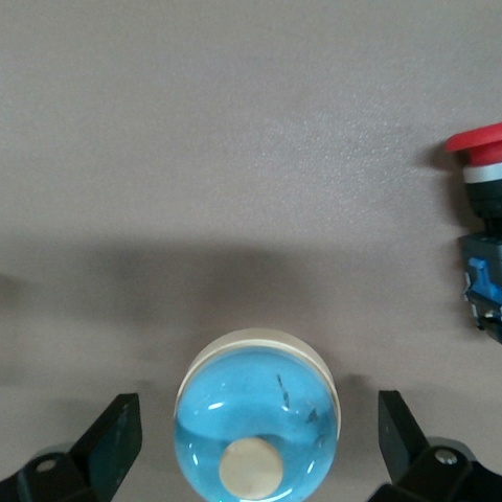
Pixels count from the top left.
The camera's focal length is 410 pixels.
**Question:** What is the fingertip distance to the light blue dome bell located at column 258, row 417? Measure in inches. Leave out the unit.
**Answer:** 1.4

